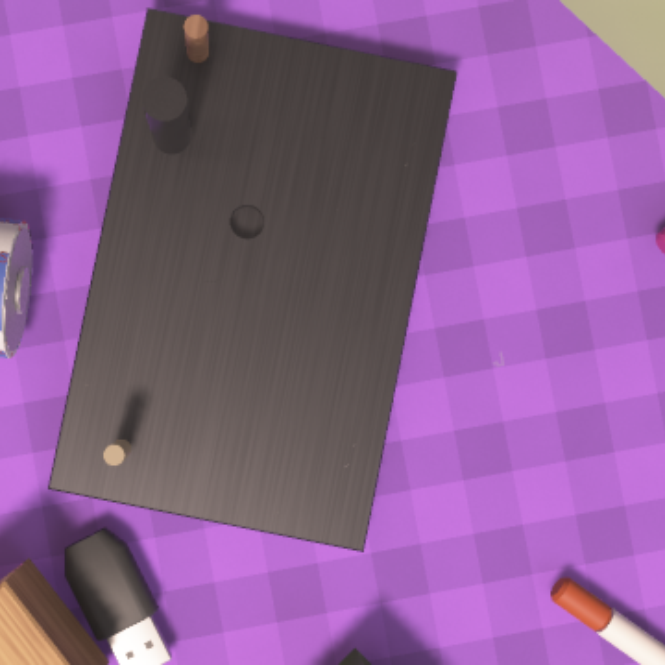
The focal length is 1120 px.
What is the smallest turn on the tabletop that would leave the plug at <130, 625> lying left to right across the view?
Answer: 63°
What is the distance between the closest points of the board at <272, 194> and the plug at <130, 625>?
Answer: 7 millimetres
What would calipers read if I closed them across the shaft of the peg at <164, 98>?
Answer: 10 millimetres
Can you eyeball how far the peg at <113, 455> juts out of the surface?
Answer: 20 millimetres
